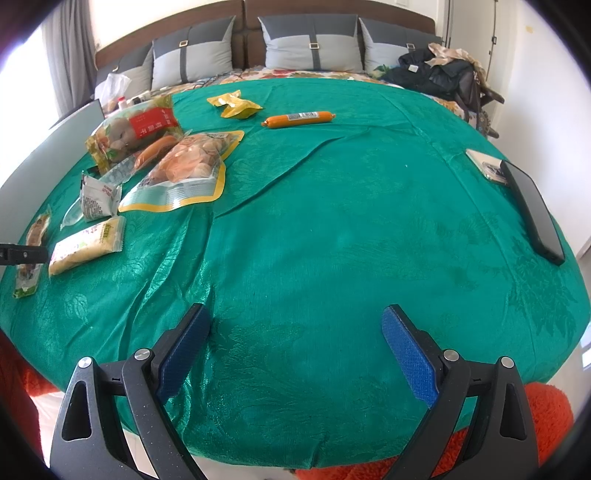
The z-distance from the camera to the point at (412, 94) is 465 mm.
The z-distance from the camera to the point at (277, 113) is 300 mm.
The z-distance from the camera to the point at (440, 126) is 306 mm.
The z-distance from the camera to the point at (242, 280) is 131 mm.
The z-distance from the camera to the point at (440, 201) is 175 mm.
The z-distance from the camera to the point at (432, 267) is 134 mm.
